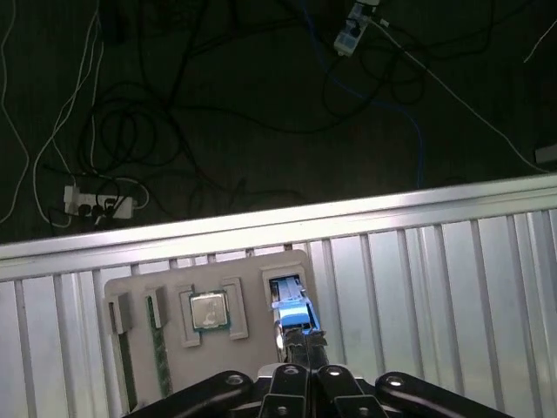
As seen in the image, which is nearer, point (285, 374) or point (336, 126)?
point (285, 374)

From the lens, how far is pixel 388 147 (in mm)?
1169

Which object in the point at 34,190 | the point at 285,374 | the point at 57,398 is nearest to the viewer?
the point at 285,374

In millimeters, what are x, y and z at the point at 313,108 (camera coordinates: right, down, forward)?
(120, -353, 1164)

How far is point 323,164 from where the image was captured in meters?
1.162

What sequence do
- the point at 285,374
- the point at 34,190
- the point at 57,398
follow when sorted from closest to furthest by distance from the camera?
the point at 285,374, the point at 57,398, the point at 34,190

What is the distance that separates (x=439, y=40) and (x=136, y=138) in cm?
109.5

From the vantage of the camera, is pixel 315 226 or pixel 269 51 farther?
pixel 269 51

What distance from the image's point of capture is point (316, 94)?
1.165 metres

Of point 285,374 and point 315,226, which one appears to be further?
point 315,226

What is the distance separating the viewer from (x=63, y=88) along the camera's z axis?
1.157m

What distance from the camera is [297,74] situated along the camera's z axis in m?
1.163

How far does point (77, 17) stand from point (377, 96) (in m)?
1.060

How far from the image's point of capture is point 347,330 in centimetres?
35.3

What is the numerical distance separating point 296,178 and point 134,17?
30.69 inches

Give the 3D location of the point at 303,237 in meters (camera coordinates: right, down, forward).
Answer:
(0.026, 0.025, 0.355)

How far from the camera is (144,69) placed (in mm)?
1157

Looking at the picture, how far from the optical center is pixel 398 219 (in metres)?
0.358

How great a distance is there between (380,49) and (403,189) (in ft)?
1.598

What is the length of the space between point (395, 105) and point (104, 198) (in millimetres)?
1035

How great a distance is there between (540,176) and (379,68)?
0.934 metres

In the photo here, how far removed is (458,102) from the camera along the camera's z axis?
1178 mm

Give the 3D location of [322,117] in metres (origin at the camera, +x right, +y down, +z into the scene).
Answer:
(0.150, -0.321, 1.164)
